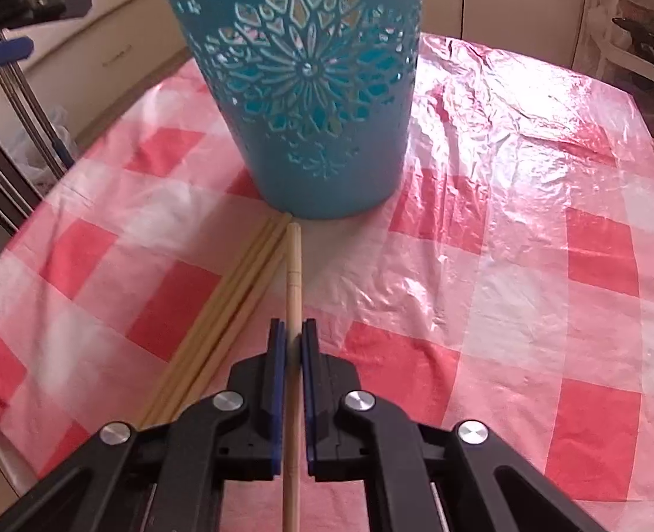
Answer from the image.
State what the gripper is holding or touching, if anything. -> The gripper has a thin wooden stick between its jaws.
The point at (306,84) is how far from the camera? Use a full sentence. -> In camera coordinates, the point at (306,84) has a depth of 5.0 inches.
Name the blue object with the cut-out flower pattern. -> A decorative pot or container
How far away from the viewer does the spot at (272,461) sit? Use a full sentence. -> The range from the camera to the spot at (272,461) is 2.8 inches.
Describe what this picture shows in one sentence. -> A black two-jaw gripper is at a thin wooden stick on a table with a red and white checked covering, with more sticks and a blue container with a cut-out flower pattern nearby.
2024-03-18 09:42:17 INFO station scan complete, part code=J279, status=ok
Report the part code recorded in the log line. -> J279
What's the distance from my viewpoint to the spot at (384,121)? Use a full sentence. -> The depth of the spot at (384,121) is 6.2 inches.
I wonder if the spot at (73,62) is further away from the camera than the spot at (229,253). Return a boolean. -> True
